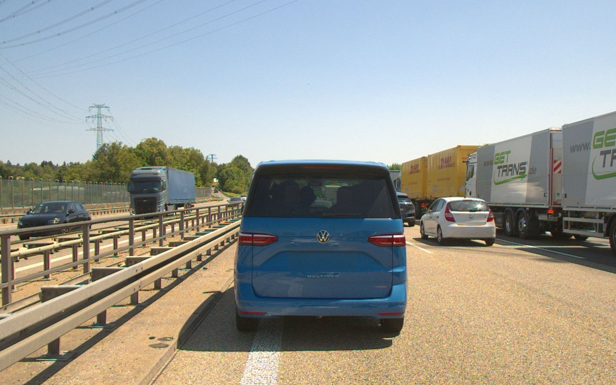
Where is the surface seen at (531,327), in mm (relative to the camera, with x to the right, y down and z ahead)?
(2615, 1510, 7333)

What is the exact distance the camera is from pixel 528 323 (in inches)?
300

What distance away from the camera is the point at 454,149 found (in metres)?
33.6

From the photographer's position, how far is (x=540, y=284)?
11016 mm

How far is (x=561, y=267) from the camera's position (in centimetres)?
1353

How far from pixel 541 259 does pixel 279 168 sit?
36.0ft

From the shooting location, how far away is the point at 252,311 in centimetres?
629

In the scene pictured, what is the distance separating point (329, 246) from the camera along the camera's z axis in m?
6.32

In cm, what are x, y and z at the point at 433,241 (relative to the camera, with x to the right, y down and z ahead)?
(425, 157, 2132)

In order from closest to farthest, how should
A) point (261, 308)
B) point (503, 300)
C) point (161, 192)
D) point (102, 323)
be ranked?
point (261, 308) < point (102, 323) < point (503, 300) < point (161, 192)

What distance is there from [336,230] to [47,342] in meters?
2.84

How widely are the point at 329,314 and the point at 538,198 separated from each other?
669 inches

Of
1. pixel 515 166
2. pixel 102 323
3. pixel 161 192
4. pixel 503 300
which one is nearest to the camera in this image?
pixel 102 323

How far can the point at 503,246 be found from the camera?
19.1m

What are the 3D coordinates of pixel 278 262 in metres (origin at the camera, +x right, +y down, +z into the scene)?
(-0.29, 0.68, 6.34)

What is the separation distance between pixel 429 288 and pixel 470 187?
807 inches

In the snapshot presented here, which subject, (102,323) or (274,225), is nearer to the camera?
(274,225)

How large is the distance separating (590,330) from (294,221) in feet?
12.2

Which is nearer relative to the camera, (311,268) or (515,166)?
(311,268)

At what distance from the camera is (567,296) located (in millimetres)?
9773

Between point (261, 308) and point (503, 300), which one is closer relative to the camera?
point (261, 308)

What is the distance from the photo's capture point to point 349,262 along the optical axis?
633 cm

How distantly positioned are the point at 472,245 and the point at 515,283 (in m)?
8.29
